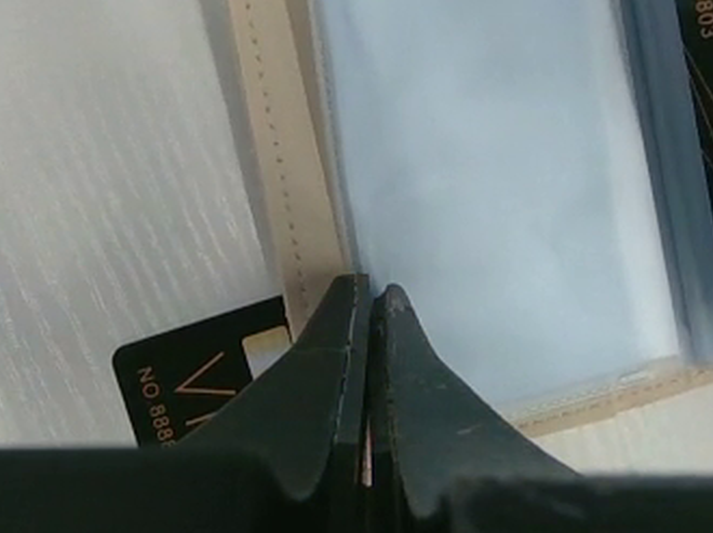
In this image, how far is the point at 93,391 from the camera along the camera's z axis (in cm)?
15.0

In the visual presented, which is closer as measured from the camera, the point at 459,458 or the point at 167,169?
the point at 459,458

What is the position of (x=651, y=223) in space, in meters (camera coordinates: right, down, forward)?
(0.057, -0.008, 0.162)

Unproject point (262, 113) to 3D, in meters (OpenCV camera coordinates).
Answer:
(-0.017, -0.027, 0.149)

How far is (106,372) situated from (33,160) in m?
0.039

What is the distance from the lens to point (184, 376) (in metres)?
0.152

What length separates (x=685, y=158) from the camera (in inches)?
6.11

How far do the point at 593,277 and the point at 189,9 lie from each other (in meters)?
0.089

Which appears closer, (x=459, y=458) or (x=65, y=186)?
(x=459, y=458)

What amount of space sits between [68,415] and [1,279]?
0.026 metres

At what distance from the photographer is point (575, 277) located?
0.160 metres

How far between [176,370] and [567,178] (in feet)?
0.261

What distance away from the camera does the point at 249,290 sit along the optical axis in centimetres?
15.3

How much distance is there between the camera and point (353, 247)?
0.502ft

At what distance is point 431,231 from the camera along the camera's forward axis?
15.5 centimetres

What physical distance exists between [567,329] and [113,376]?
0.275 feet

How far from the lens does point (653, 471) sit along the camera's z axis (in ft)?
0.570

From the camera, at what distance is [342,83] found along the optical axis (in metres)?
0.148

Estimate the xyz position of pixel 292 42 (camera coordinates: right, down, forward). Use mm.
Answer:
(-11, -40, 147)

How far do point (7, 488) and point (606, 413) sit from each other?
0.150m
